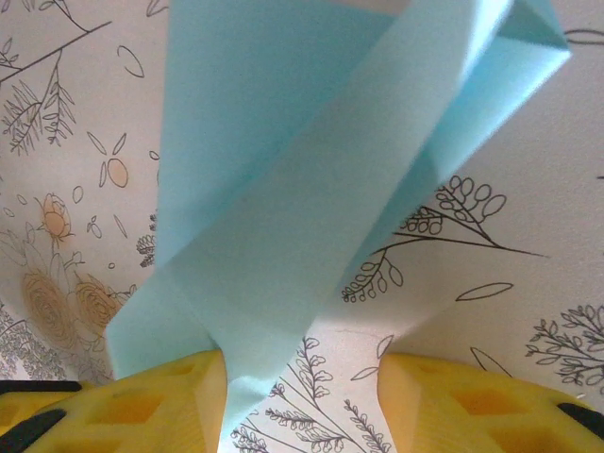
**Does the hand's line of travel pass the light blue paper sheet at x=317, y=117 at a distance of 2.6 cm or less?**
Nope.

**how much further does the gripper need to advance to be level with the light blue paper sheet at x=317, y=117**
Approx. 5 mm.

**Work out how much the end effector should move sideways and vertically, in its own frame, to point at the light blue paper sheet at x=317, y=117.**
1 mm to the right and 60 mm up.

